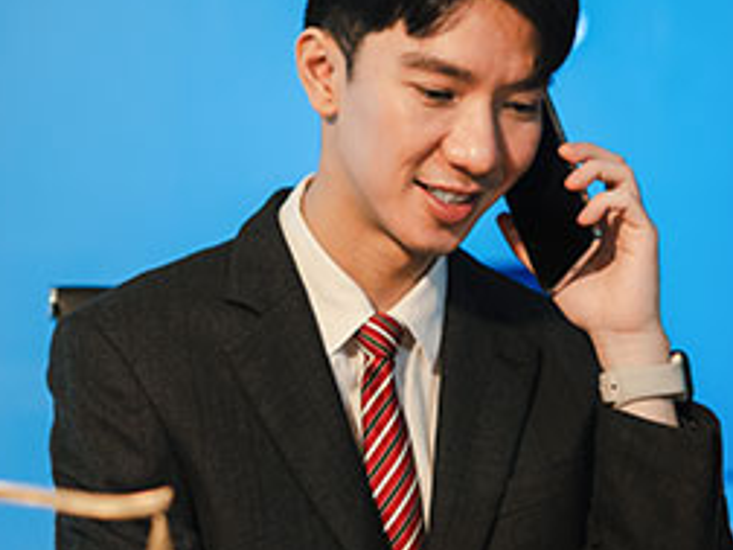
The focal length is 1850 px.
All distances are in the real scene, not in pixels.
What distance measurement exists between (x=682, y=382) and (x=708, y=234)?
2754mm

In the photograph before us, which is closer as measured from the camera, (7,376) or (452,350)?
(452,350)

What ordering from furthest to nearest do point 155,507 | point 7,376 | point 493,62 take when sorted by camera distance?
1. point 7,376
2. point 493,62
3. point 155,507

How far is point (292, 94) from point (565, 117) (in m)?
0.66

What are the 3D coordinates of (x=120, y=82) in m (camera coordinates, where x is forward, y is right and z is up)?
(4.29, -0.56, 0.44)

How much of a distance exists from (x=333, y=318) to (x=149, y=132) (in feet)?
8.67

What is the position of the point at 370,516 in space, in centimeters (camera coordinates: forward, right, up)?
(163, 0, -21)

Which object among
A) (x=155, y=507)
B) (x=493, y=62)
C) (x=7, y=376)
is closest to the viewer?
(x=155, y=507)

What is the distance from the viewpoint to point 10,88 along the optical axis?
13.9ft

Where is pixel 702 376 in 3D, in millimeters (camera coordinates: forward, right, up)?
(4459, 813, -246)

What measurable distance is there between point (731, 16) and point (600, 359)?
2.84 meters

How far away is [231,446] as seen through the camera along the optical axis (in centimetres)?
165

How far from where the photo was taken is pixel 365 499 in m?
1.63

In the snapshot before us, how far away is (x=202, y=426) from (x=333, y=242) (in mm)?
228

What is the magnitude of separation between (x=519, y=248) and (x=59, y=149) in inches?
98.4

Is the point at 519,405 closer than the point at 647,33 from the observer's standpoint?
Yes

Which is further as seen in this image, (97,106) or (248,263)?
(97,106)

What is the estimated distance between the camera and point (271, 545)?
164 cm

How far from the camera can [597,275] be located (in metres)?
1.82

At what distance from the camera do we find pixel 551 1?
5.34 feet

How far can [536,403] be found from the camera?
5.79 feet

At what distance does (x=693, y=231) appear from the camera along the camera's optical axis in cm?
444

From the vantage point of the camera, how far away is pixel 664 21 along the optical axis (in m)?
4.46
